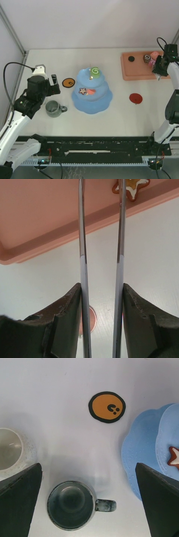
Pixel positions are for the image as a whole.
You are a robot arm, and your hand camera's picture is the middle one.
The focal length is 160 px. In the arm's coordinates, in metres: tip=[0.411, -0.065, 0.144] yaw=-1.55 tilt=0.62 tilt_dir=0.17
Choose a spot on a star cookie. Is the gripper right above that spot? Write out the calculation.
Star cookie: at (131, 185)
Where the gripper would land: (111, 256)
Error right in the picture ≈ 0.029 m
Error up in the picture ≈ 0.104 m
Picture right, in the arm's axes = (cos(yaw), sin(yaw)) = (cos(-1.55), sin(-1.55)) = (0.021, -1.000)
Picture up, in the arm's axes = (-sin(yaw), cos(yaw)) = (1.000, 0.021)
Move = error right × picture right + error up × picture up = 0.029 × (0.021, -1.000) + 0.104 × (1.000, 0.021) = (0.105, -0.027) m
Goal = tip + move = (0.411, -0.065) + (0.105, -0.027) = (0.516, -0.092) m
Distance to move = √(0.105² + (-0.027)²) = 0.108 m
Lined up (within 0.02 m)? 0.108 ≥ 0.02, so no
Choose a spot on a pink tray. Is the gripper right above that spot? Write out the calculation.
Pink tray: at (30, 220)
Where the gripper would land: (111, 256)
Error right in the picture ≈ -0.129 m
Error up in the picture ≈ 0.060 m
Picture right, in the arm's axes = (cos(yaw), sin(yaw)) = (cos(-1.55), sin(-1.55)) = (0.021, -1.000)
Picture up, in the arm's axes = (-sin(yaw), cos(yaw)) = (1.000, 0.021)
Move = error right × picture right + error up × picture up = -0.129 × (0.021, -1.000) + 0.060 × (1.000, 0.021) = (0.057, 0.130) m
Goal = tip + move = (0.411, -0.065) + (0.057, 0.130) = (0.468, 0.065) m
Distance to move = √(0.057² + 0.130²) = 0.142 m
Lined up (within 0.02 m)? 0.142 ≥ 0.02, so no
